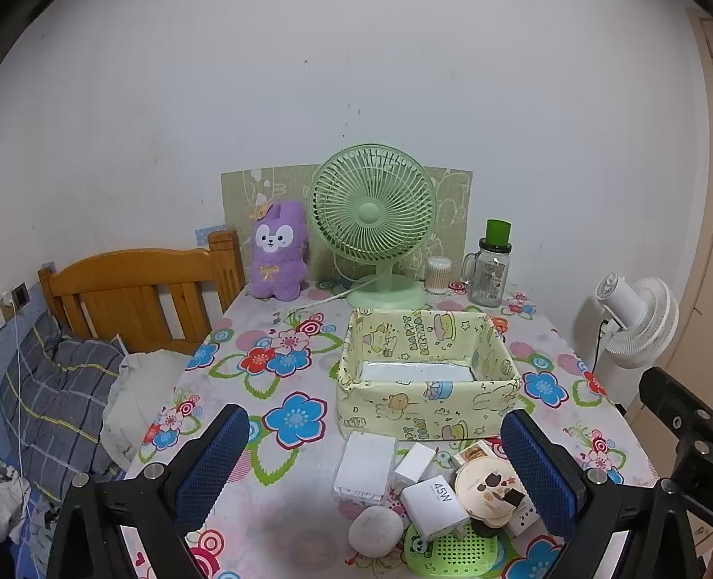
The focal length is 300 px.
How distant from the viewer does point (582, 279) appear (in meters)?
0.742

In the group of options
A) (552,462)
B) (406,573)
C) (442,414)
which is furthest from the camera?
(442,414)

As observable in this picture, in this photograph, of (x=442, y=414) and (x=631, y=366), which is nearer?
(x=442, y=414)

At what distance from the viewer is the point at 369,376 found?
428 millimetres

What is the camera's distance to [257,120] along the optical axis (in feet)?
1.977

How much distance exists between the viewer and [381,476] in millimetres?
258

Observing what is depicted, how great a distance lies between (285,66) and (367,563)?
0.857m

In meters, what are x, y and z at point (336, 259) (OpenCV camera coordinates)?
(-0.048, -0.074, 0.746)

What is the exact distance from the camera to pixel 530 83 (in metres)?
0.529

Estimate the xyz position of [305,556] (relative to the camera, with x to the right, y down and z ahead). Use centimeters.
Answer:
(-5.2, 24.4, 19.8)

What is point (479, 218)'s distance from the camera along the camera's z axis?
0.692 m

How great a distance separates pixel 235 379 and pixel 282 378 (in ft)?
0.253

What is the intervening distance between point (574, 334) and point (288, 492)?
987 mm

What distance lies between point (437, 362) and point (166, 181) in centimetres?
77.4

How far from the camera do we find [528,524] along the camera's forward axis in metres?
0.192

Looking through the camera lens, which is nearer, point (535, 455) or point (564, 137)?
point (535, 455)

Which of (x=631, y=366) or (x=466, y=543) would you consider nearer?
(x=466, y=543)

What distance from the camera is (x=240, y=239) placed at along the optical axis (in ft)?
2.382

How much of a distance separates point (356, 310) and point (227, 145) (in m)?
0.530

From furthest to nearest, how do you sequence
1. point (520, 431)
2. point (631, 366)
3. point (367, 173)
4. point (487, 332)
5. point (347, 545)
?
1. point (631, 366)
2. point (367, 173)
3. point (487, 332)
4. point (347, 545)
5. point (520, 431)

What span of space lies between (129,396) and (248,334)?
29.1 centimetres

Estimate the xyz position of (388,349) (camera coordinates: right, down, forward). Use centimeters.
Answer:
(4.8, 8.9, 44.4)

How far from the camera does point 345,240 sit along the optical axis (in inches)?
20.42
